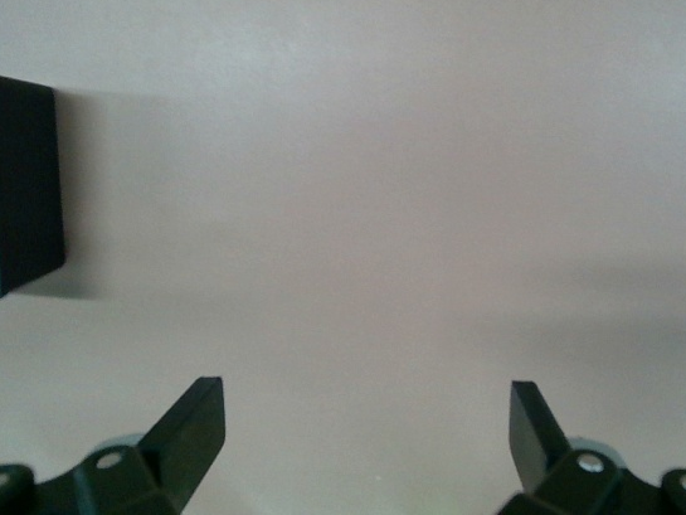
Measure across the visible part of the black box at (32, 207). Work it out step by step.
True size ~ 22.3 cm
Endpoints: (32, 83), (32, 280)
Apparent size = 280 - 83 = 197 px
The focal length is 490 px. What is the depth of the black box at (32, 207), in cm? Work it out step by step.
Depth = focal length * true size / apparent size = 490 * 22.3 / 197 = 55.5 cm
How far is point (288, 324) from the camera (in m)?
0.600
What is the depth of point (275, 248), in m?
0.586
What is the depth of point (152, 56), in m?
0.561
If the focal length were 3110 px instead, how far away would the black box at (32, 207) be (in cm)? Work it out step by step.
Depth = focal length * true size / apparent size = 3110 * 22.3 / 197 = 352.0 cm
